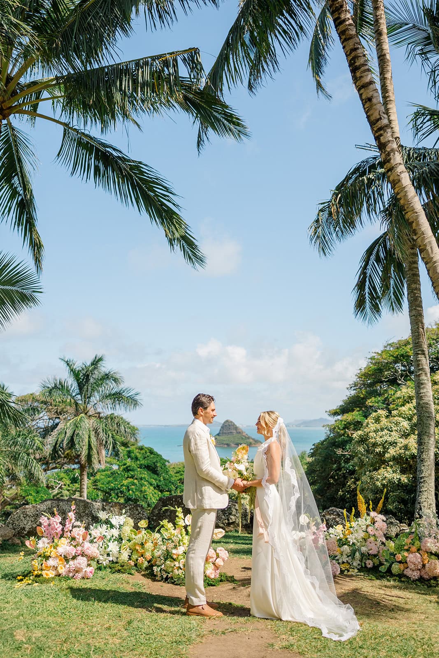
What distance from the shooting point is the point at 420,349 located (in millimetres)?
9156

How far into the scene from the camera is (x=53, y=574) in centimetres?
669

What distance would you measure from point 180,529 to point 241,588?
3.94ft

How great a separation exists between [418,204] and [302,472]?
3447mm

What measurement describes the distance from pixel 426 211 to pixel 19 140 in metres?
7.34

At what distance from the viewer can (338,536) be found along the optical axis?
26.2 ft

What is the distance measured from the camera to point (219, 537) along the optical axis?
666 centimetres

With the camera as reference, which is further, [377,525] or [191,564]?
[377,525]

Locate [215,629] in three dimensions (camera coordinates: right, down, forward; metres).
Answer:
(-0.04, 2.86, 4.88)

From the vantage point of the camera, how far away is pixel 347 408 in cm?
1964

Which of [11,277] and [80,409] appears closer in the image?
[11,277]

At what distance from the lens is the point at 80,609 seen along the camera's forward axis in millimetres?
5461

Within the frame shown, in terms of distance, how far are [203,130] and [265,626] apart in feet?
22.6

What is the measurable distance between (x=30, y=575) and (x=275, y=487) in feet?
12.0

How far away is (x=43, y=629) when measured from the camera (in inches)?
188

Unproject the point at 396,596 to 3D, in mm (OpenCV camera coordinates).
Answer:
(2167, 3281, 6309)

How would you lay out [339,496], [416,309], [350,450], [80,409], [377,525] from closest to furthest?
[377,525] → [416,309] → [350,450] → [339,496] → [80,409]

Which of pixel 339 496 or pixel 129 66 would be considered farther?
pixel 339 496

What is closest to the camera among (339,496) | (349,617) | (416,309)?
(349,617)

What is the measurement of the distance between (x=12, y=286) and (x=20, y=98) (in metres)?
2.91

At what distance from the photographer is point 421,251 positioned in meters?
6.00

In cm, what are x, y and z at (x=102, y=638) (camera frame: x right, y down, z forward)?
(-105, 278, 461)

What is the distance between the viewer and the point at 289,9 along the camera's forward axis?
710cm
